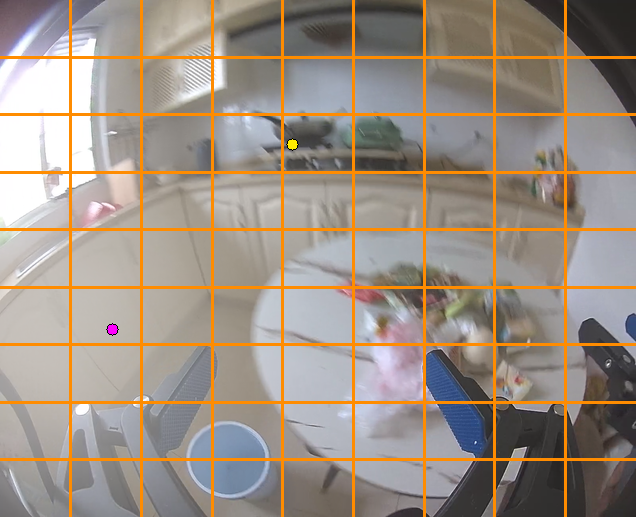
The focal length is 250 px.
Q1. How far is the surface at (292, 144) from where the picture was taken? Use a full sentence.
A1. The camera's distance to the surface at (292, 144) comes out to 112.9 centimetres.

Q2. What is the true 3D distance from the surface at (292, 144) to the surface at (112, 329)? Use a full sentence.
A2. The surface at (292, 144) and the surface at (112, 329) are 121.5 centimetres apart.

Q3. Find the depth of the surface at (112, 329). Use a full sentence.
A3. In this image, the depth of the surface at (112, 329) is roughly 84.8 centimetres.

